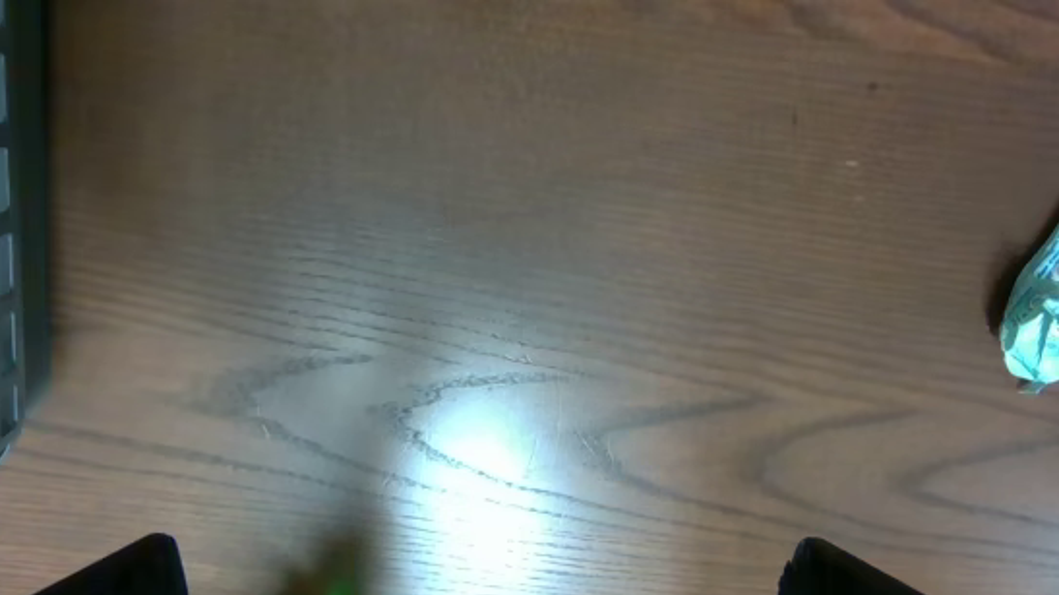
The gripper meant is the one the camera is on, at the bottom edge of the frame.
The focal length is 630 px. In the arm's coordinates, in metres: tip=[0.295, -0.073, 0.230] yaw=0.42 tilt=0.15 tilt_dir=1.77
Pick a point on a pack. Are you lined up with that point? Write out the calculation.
Pack: at (1056, 291)
Spot straight below the gripper: (462, 271)
Error right in the picture ~ 0.295 m
Error up in the picture ~ -0.001 m
Picture right, in the arm's axes = (cos(yaw), sin(yaw)) = (cos(0.42), sin(0.42)) = (0.913, 0.408)
Picture up, in the arm's axes = (-sin(yaw), cos(yaw)) = (-0.408, 0.913)
Move = error right * picture right + error up * picture up = 0.295 * (0.913, 0.408) + (-0.001) * (-0.408, 0.913) = (0.270, 0.119) m
Goal = tip + move = (0.295, -0.073) + (0.270, 0.119) = (0.565, 0.046) m
Distance to move = sqrt(0.270**2 + 0.119**2) = 0.295 m
Lined up (within 0.02 m)? 0.295 >= 0.02, so no
